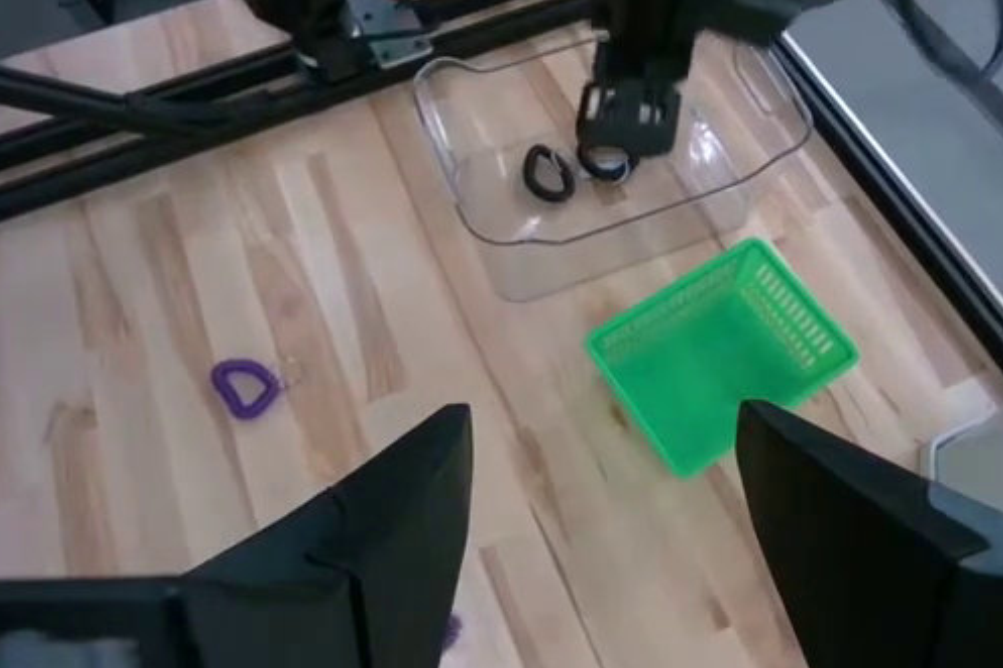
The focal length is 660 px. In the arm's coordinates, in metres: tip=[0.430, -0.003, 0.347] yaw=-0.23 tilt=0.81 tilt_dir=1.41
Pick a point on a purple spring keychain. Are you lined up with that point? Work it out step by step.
Purple spring keychain: pixel (247, 410)
Where the gripper would land if it went straight down: (607, 589)
Offset right in the picture ~ -0.259 m
Offset up in the picture ~ 0.119 m
Picture right, in the arm's axes = (cos(yaw), sin(yaw)) = (cos(-0.23), sin(-0.23)) = (0.974, -0.228)
Picture up, in the arm's axes = (-sin(yaw), cos(yaw)) = (0.228, 0.974)
Move = offset right * picture right + offset up * picture up = -0.259 * (0.974, -0.228) + 0.119 * (0.228, 0.974) = (-0.225, 0.175) m
Goal = tip + move = (0.430, -0.003) + (-0.225, 0.175) = (0.205, 0.172) m
Length of the move = sqrt((-0.225)**2 + 0.175**2) = 0.285 m
Lined up (within 0.02 m)? 0.285 >= 0.02, so no
